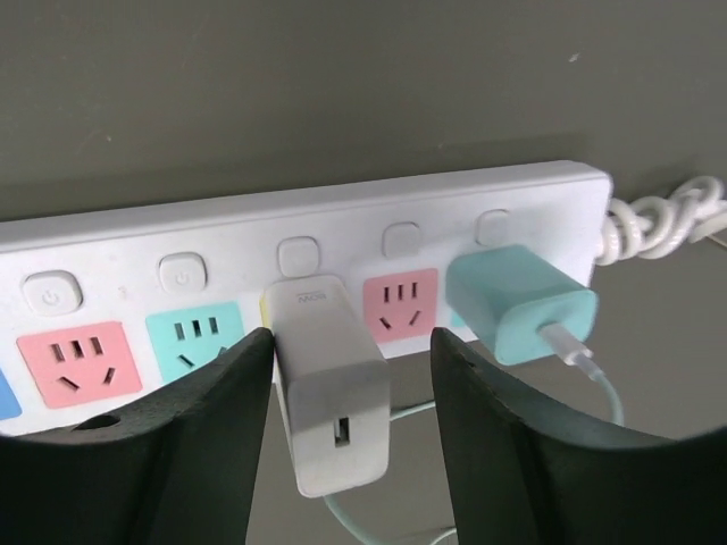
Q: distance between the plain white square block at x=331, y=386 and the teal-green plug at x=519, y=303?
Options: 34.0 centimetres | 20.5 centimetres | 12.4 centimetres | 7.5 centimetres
7.5 centimetres
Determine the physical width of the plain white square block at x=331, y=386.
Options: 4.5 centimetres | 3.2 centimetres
3.2 centimetres
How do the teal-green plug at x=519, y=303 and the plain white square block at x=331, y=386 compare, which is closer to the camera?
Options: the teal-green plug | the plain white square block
the plain white square block
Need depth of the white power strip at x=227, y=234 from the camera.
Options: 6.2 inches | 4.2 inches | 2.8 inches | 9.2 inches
6.2 inches
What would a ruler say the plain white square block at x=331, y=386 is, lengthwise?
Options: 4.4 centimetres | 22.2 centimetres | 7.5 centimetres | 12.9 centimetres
7.5 centimetres
